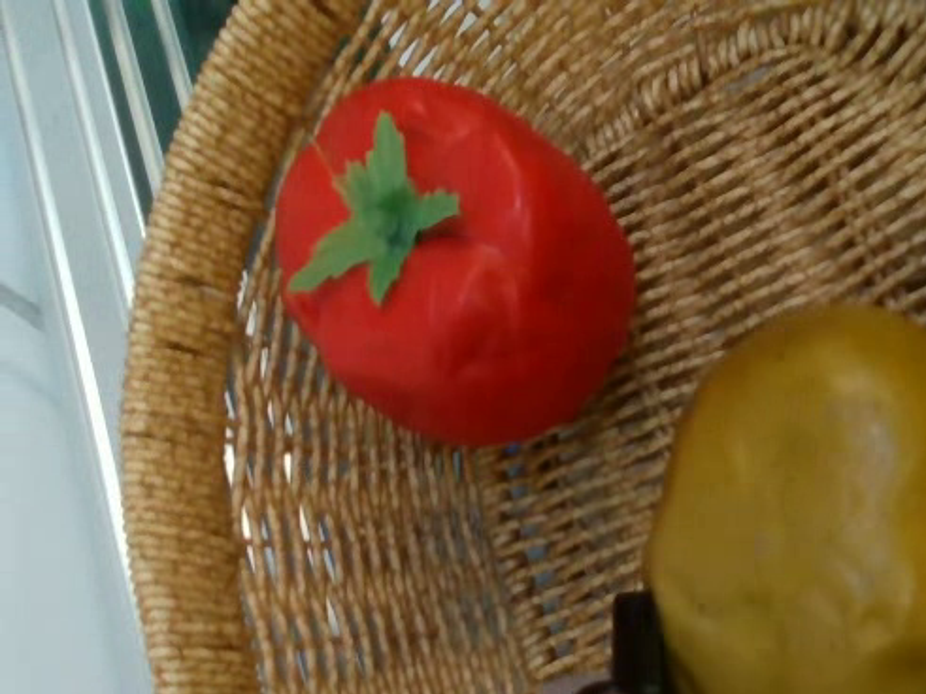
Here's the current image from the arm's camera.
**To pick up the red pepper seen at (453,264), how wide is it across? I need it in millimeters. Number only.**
77

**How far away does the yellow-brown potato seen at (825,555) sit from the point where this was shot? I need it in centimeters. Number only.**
16.1

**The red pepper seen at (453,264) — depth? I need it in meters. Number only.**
0.213

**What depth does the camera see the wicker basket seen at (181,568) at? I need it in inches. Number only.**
9.5

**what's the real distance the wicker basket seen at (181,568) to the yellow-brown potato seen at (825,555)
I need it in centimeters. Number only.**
14.5

